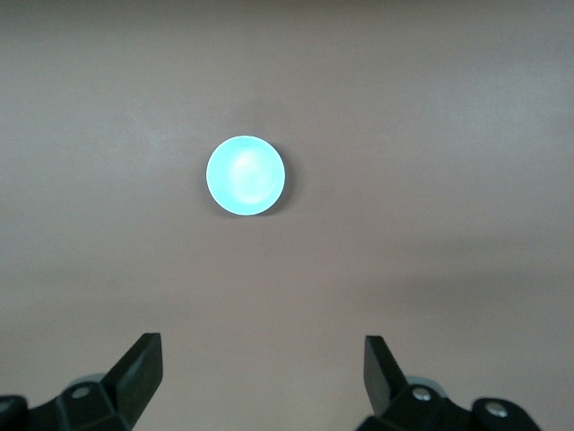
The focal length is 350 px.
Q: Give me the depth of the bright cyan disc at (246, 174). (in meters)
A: From the viewpoint of this photo, the bright cyan disc at (246, 174) is 0.566 meters away.
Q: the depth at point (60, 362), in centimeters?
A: Point (60, 362) appears at a camera distance of 62.6 centimeters.
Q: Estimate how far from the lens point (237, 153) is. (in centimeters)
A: Seen from the camera, point (237, 153) lies at a depth of 55.7 centimeters.
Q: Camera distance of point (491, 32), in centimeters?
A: In this image, the depth of point (491, 32) is roughly 52.7 centimeters.
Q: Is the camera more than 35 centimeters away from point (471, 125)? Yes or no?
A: yes
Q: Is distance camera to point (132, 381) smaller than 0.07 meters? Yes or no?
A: no
